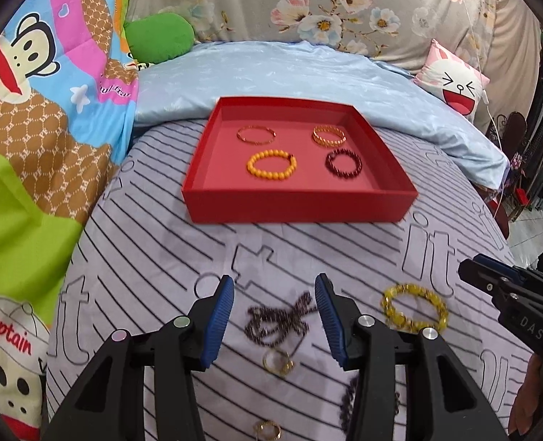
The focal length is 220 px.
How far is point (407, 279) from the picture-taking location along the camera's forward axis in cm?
19.4

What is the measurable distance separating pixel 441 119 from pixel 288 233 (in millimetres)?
651

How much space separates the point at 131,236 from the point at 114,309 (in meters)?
0.083

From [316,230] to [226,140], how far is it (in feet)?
0.672

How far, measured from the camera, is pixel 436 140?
410 mm

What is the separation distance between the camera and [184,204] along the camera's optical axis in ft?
0.787

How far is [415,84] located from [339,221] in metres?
1.046

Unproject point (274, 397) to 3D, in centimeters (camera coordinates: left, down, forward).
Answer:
(-0.2, 13.4, 12.8)

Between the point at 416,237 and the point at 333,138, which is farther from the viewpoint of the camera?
the point at 333,138

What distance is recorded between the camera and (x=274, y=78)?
1.508 ft

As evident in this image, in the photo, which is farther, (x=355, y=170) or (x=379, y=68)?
(x=379, y=68)

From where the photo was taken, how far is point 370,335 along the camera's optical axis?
0.065 metres

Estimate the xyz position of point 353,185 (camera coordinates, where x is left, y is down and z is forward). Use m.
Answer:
(-0.107, -0.047, 0.276)

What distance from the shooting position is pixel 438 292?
0.598ft

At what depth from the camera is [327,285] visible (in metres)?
0.104

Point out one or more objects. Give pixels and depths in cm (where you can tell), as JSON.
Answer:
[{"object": "tangled dark bead necklace", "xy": [278, 321]}, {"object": "gold ring", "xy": [278, 362]}, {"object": "red tray", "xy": [298, 208], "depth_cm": 21.0}, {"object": "cartoon blanket", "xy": [39, 113]}, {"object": "pale blue quilt", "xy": [291, 77], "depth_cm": 47.2}, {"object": "yellow bead bracelet", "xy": [414, 310]}]

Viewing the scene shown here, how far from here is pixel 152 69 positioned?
0.568 m

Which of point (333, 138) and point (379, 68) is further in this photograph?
point (379, 68)
